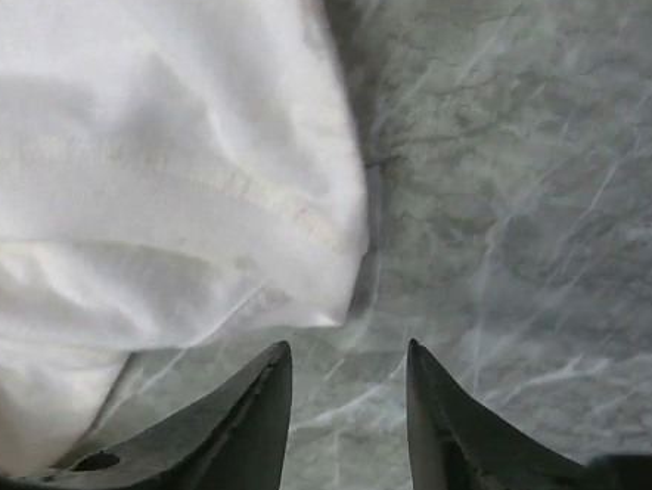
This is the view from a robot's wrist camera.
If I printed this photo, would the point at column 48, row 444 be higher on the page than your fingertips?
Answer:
no
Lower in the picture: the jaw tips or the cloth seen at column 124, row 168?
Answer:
the jaw tips
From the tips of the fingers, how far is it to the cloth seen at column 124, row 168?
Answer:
approximately 3.4 in
